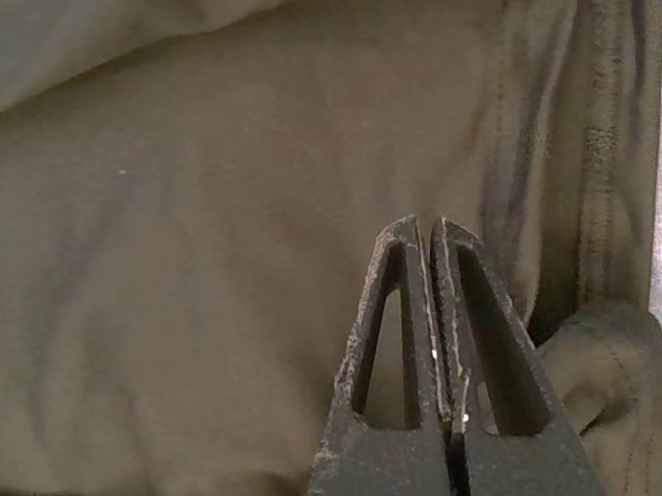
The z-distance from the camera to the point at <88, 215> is 19.9 cm.
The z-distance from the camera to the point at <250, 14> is 16.4 cm.
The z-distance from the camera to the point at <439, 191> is 17.4 cm.
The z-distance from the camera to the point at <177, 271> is 19.1 cm.
